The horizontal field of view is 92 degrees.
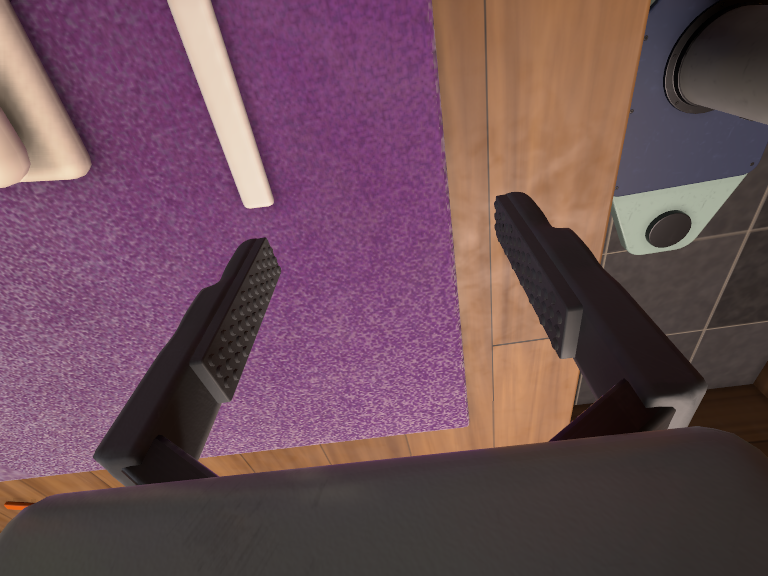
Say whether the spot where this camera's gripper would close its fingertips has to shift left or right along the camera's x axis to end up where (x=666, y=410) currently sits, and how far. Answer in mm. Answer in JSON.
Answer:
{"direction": "right", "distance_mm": 45}

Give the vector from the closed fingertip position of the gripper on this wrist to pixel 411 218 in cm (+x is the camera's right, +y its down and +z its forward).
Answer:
(2.5, -4.2, 18.9)

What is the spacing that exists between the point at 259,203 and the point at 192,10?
12.7cm

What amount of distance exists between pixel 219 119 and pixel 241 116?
1.6 cm

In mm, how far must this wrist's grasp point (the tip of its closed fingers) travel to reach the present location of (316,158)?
185

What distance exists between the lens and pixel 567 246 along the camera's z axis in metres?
0.092

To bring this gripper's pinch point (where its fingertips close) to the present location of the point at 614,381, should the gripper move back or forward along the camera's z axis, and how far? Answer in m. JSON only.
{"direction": "back", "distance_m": 0.066}

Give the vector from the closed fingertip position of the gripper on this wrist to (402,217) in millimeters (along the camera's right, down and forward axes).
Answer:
(17, -43, 188)

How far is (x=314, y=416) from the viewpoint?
1.624ft

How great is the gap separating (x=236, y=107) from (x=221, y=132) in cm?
2.2

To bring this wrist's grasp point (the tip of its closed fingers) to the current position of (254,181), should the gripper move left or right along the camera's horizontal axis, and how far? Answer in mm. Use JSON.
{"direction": "left", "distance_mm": 101}

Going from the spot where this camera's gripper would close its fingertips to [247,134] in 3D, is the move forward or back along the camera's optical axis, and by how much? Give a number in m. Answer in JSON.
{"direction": "forward", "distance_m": 0.137}

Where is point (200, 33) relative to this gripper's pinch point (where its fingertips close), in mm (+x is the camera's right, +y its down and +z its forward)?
(-115, -142, 99)

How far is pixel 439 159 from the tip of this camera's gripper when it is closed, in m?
0.185

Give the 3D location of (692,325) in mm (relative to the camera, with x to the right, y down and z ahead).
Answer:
(1222, 148, 1460)

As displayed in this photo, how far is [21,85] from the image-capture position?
23.4 cm

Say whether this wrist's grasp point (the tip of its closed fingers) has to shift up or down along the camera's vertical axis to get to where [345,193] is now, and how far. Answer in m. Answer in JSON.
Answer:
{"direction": "up", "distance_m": 0.060}

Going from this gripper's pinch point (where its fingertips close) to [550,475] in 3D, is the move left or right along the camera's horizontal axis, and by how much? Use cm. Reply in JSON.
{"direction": "right", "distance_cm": 1.8}

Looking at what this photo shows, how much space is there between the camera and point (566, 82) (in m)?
0.272

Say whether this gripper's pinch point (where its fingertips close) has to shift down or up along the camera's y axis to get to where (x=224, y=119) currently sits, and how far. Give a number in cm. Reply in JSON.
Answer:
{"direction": "up", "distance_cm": 10.1}
